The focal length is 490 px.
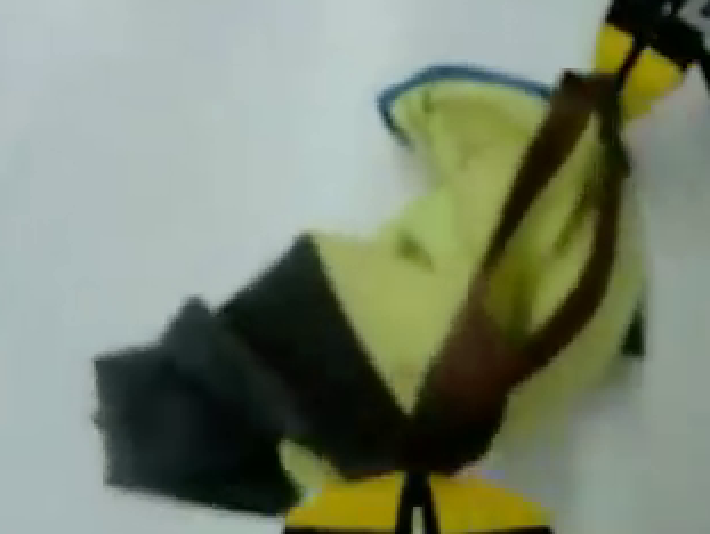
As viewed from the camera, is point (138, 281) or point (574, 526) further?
point (138, 281)

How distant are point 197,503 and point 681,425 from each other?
0.24m

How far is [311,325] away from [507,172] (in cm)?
11.2

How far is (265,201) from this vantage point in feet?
0.93

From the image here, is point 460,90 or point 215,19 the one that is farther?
point 215,19

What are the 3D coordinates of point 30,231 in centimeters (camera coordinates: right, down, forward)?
(-25.1, -2.8, 31.3)

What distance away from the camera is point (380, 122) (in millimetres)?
295

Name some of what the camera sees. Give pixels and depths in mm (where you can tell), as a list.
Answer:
- white table (55, 131): 359 mm
- yellow garment (555, 277): 181 mm
- brown band (544, 208)

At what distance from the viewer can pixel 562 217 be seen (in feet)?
0.60

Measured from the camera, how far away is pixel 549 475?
7.59 inches

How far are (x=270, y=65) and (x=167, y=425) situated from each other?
0.26m

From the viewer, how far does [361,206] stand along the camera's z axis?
0.27 metres

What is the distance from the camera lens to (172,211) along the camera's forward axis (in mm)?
293

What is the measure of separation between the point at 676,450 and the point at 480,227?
0.15 m

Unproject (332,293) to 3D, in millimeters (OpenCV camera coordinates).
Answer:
(-10, 11, 208)

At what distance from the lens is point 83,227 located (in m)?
0.30

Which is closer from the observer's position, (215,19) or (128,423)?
(128,423)

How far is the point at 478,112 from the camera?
22.4 cm
